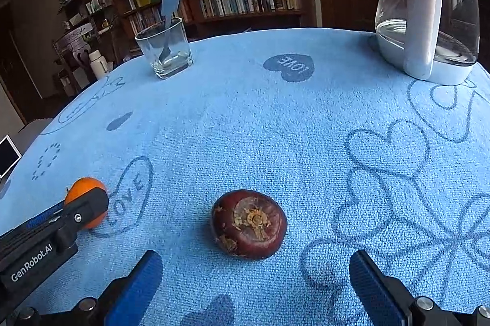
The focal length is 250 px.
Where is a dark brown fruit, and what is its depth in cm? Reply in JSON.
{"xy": [248, 222], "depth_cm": 12.8}
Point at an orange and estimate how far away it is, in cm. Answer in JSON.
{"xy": [84, 184], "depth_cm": 14.9}
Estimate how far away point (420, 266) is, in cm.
11.2
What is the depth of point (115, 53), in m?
1.70
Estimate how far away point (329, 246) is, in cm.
13.4
